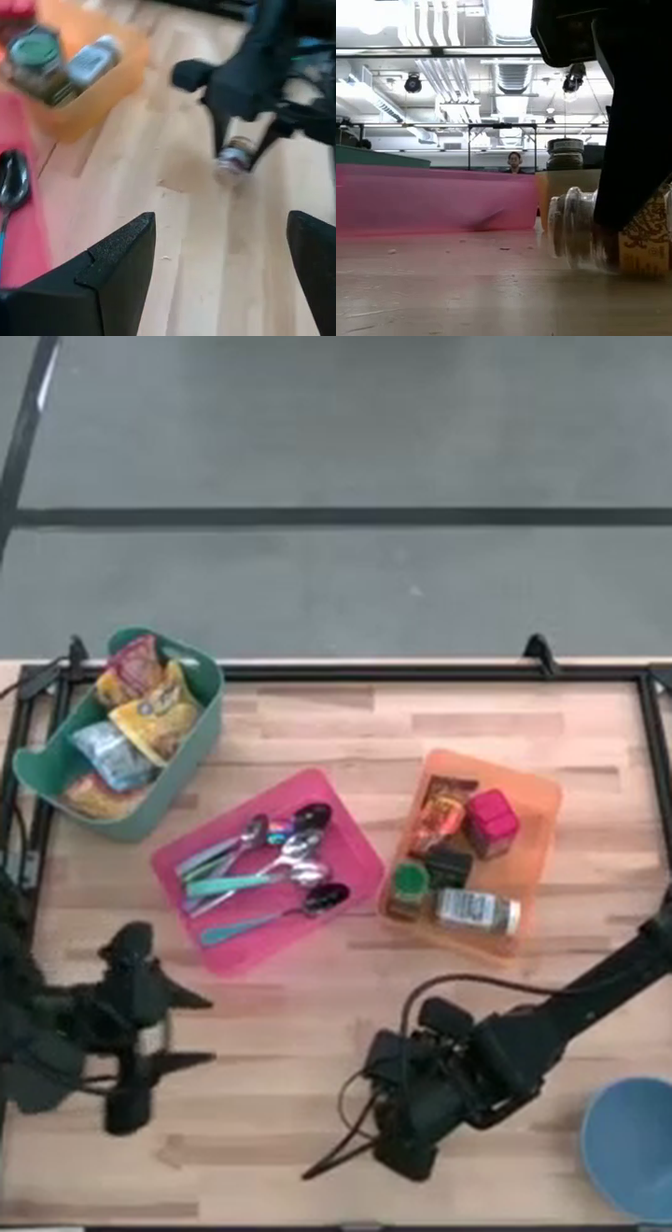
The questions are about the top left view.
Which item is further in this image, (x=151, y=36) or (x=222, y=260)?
(x=151, y=36)

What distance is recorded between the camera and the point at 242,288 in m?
0.302

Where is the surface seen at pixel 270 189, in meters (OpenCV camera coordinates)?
(0.131, 0.027, 0.376)

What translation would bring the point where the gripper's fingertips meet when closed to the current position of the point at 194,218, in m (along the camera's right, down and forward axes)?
(0.011, 0.038, 0.236)

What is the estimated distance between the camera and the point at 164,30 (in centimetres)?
56.3

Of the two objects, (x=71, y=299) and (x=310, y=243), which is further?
(x=310, y=243)

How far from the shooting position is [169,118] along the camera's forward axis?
43.4 cm

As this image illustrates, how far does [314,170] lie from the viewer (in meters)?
0.399

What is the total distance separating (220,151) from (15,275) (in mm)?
249

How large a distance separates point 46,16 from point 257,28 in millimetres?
369

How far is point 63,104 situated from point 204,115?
191 millimetres

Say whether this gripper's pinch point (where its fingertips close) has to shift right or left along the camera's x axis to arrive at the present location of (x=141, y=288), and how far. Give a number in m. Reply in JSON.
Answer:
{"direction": "left", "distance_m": 0.028}

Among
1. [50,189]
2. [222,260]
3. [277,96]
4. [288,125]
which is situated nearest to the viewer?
[277,96]

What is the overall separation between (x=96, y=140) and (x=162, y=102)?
0.116 m

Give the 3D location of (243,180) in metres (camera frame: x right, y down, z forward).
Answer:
(0.096, 0.016, 0.379)

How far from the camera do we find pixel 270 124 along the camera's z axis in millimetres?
301

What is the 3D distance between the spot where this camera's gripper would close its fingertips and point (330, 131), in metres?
0.216

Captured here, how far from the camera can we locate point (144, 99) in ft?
1.481

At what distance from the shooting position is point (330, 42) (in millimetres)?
219

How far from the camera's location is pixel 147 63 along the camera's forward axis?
50.2 centimetres

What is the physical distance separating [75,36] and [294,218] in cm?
52.3

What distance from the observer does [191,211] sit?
0.350 metres

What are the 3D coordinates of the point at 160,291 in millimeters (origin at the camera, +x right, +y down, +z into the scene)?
(-6, 121, 296)

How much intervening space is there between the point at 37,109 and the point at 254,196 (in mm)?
269

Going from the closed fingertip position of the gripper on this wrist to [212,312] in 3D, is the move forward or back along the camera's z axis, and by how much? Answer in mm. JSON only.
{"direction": "forward", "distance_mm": 179}

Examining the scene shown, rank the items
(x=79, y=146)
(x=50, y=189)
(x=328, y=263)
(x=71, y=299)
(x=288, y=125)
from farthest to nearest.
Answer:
(x=79, y=146) → (x=50, y=189) → (x=288, y=125) → (x=328, y=263) → (x=71, y=299)
